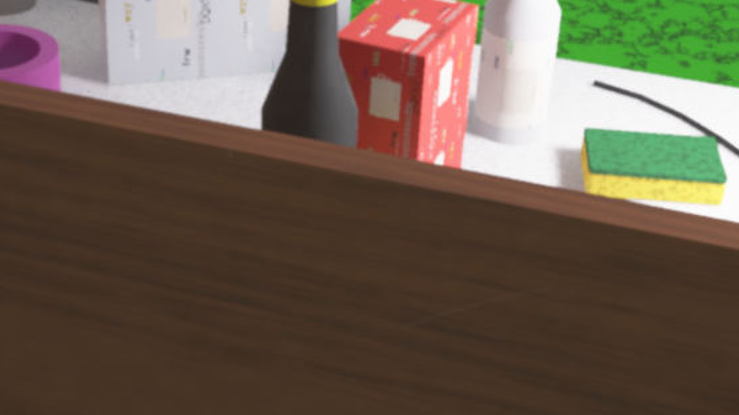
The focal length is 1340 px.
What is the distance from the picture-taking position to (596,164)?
3.336 ft

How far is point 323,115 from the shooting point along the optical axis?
798mm

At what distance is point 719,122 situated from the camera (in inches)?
45.07

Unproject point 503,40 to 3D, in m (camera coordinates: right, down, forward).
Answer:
(0.105, -0.130, 1.046)

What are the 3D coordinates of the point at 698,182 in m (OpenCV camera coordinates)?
(0.247, -0.019, 1.013)

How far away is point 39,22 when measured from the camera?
1.250 m

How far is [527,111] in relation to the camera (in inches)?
42.33

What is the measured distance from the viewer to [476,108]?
1.097 metres

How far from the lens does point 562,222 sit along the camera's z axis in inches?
20.08

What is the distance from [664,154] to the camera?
1.037m
